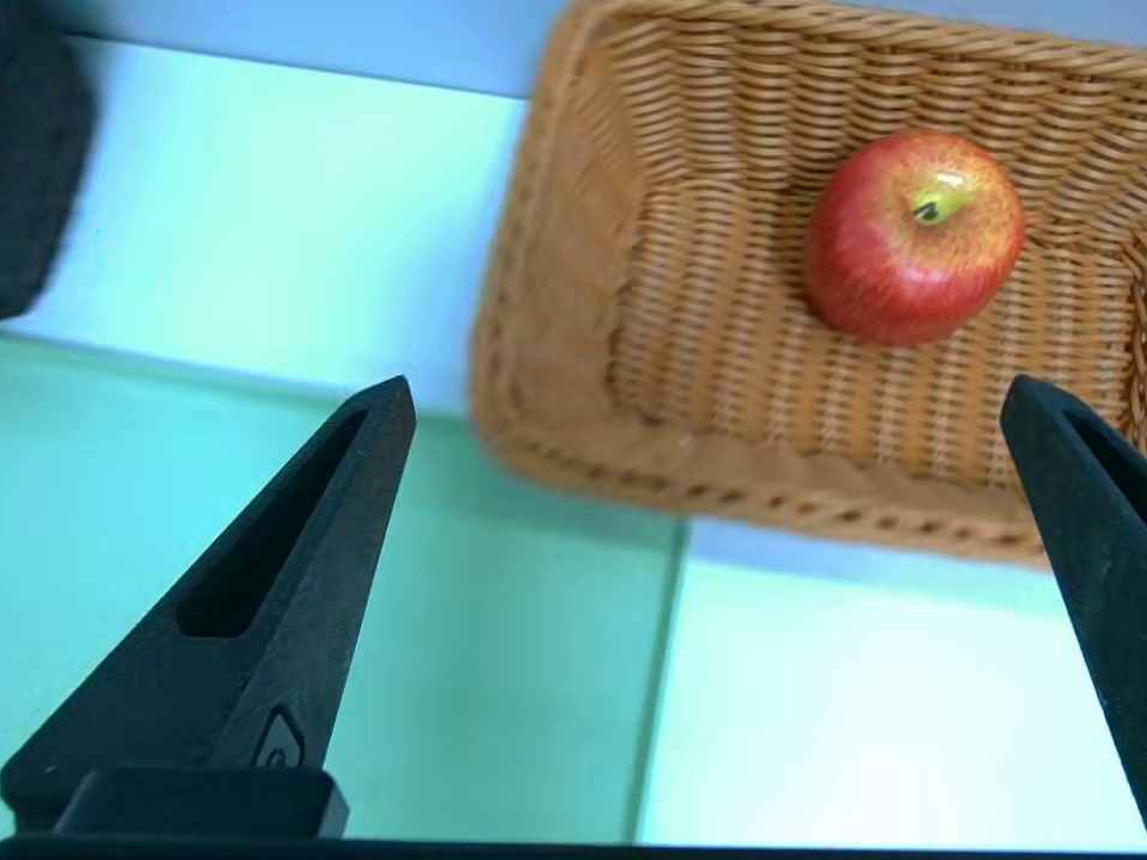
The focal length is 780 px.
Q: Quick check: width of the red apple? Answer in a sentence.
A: To grasp the red apple, the gripper must open about 7.2 cm.
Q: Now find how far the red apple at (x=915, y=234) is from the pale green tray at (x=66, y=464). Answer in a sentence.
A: The distance of the pale green tray at (x=66, y=464) from the red apple at (x=915, y=234) is about 36.7 cm.
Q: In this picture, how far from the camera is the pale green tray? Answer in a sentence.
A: Looking through the camera, the pale green tray is about 34.0 cm away.
